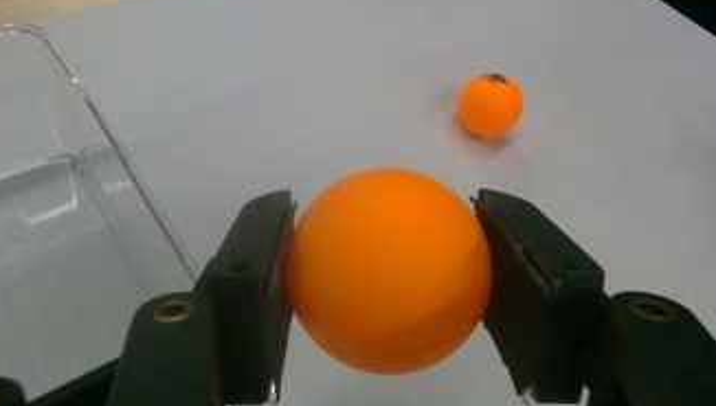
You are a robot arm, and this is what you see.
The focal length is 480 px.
What's the length of the vector from the point at 196,36 to the point at 554,71 (mm)? Number only.
275

I'm trying to figure out if the point at 554,71 or the point at 5,350 is closer to the camera. Which?
point at 5,350

What's the distance from my viewpoint to the point at 7,209 (mm)? Number only.
212

distance from camera to the point at 196,36 (mm)? Number only.
307

Is the point at 681,275 further away from the camera than the point at 135,205?
Yes

Guess how far the point at 286,104 is from the lens. (Unit: mm) Number only.
293

